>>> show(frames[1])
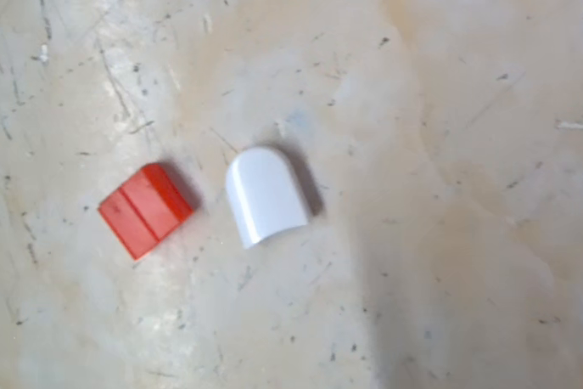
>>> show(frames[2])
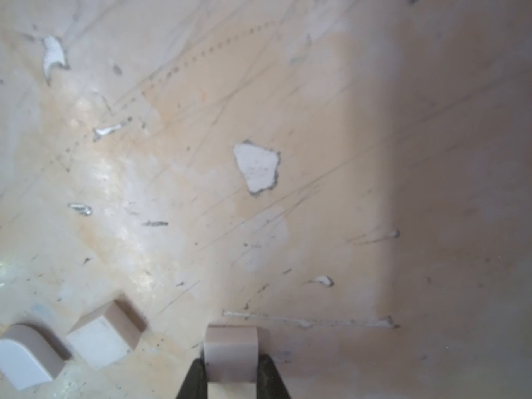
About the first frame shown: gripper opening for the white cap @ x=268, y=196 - 1.8 centimetres
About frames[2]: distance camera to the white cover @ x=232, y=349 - 8.7 centimetres
